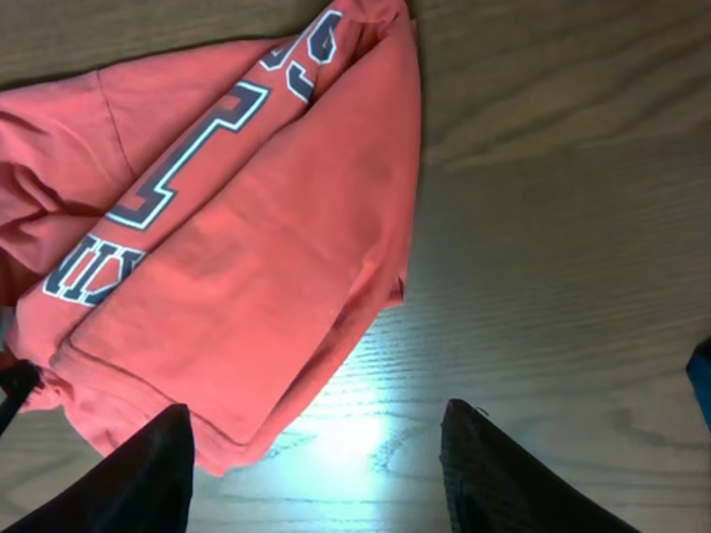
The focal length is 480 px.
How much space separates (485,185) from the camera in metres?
0.302

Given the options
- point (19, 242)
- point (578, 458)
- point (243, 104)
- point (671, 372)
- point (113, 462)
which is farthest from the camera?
point (578, 458)

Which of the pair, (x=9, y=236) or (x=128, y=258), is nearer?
(x=128, y=258)

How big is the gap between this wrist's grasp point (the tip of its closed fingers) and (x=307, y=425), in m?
0.277

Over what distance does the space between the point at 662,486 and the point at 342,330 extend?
0.862 feet

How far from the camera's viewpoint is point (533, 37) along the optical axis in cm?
27.8

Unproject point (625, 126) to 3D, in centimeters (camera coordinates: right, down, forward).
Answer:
(15.6, -8.1, 29.1)

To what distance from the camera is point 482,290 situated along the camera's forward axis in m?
0.322

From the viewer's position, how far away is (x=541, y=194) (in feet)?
0.995

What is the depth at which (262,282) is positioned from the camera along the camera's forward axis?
10.80 inches

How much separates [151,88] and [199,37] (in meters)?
0.043

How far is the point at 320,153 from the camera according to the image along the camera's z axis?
25.7 centimetres

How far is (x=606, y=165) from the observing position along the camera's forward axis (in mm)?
297

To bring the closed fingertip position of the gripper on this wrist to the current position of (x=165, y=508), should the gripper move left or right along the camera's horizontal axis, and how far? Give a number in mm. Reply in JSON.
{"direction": "left", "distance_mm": 24}

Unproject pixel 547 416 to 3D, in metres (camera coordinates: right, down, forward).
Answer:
(0.133, 0.105, 0.348)

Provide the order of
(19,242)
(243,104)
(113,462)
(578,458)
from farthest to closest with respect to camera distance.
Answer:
(578,458), (19,242), (243,104), (113,462)

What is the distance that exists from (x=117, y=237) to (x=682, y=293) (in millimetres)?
349

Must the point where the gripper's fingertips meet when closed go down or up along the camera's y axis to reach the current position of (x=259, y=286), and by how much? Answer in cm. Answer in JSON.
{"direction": "up", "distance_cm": 2.3}

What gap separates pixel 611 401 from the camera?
0.343 metres

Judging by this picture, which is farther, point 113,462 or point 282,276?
point 282,276

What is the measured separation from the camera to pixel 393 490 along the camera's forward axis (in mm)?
372

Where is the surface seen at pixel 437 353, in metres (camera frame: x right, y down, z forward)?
(0.055, 0.059, 0.336)

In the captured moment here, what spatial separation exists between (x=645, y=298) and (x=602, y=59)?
0.149m

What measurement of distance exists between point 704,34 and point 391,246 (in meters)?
0.203

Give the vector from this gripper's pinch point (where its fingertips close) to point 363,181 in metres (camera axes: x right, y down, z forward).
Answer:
(0.012, -0.082, 0.173)

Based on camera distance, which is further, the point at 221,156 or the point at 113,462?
the point at 221,156

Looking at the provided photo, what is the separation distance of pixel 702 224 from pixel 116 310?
1.165 ft
